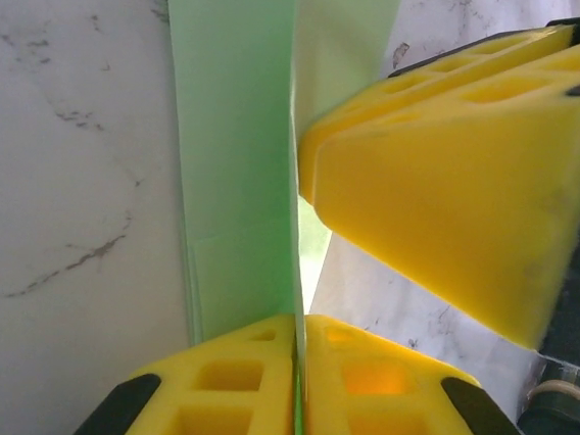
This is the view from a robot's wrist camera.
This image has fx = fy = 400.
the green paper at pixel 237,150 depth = 3.5 in
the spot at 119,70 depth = 2.8 in
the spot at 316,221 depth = 4.2 in
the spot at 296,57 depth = 3.9 in
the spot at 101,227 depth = 2.7 in
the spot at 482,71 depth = 3.1 in
